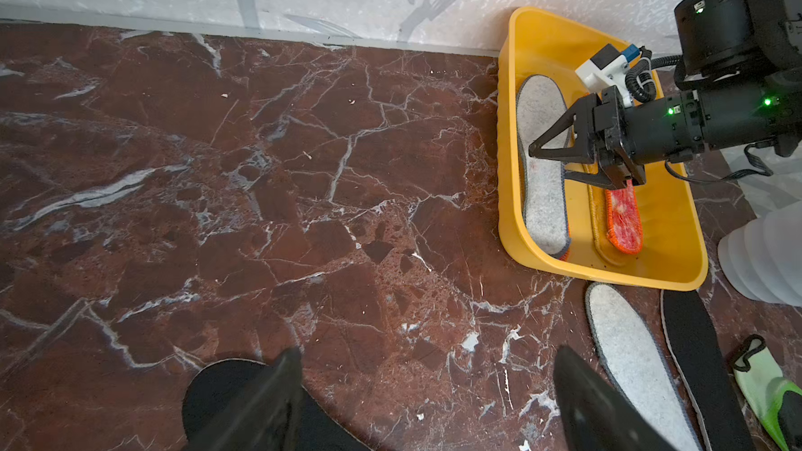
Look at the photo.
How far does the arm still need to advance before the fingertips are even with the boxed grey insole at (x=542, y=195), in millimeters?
265 millimeters ahead.
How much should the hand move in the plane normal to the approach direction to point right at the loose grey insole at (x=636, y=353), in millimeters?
The in-plane displacement from the gripper axis to the loose grey insole at (x=636, y=353) amounts to 239 millimeters to the right and 227 millimeters down.
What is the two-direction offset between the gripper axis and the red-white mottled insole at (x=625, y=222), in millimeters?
Shift 256 millimeters to the right and 125 millimeters down.
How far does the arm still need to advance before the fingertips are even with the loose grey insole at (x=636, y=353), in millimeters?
171 millimeters ahead.
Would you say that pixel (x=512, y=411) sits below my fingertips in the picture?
Yes.
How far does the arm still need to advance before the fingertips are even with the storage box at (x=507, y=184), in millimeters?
237 millimeters ahead.
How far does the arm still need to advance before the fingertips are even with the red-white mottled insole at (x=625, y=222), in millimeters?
275 millimeters ahead.
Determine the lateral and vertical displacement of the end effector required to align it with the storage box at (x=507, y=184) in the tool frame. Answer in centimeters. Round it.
The in-plane displacement from the gripper axis to the storage box at (x=507, y=184) amounts to 8 centimeters to the right and 6 centimeters down.
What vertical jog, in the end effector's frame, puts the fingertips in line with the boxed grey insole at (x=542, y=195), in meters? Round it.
The TCP, moving up or down in gripper coordinates to center on the boxed grey insole at (x=542, y=195), needs to go 0.08 meters down.
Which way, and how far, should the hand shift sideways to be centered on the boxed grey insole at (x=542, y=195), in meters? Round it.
0.14 meters to the right.
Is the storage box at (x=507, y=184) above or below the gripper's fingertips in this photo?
In the photo, the storage box at (x=507, y=184) is above the gripper's fingertips.
